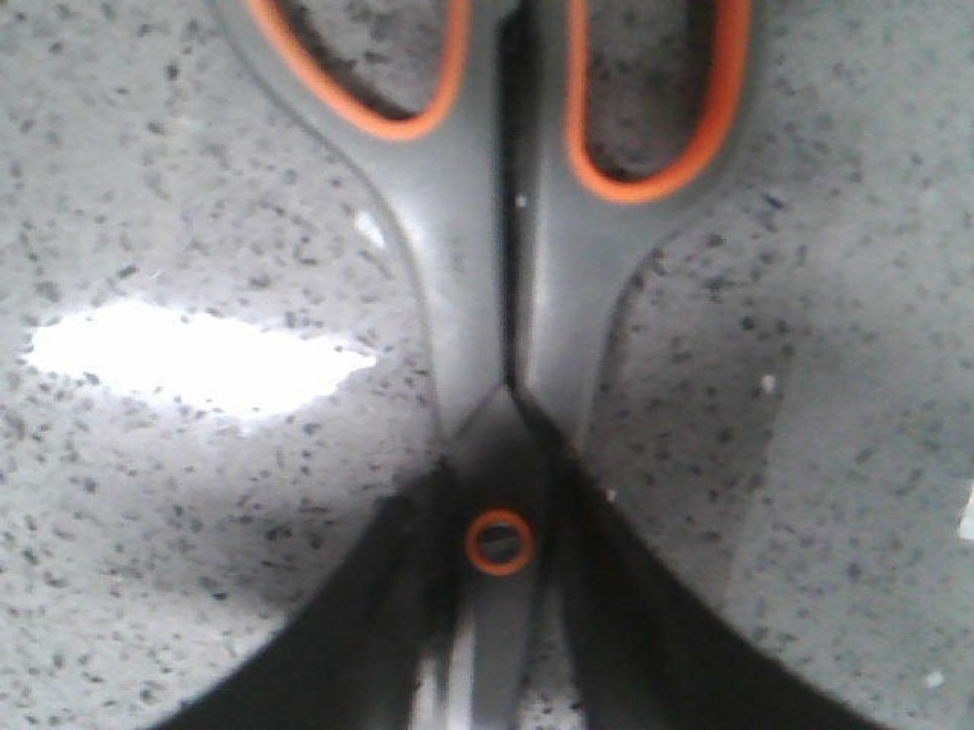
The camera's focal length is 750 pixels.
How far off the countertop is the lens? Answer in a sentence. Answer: It's 0.119 m up.
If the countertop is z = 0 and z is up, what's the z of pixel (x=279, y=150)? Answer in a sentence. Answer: It's 0.000 m up.
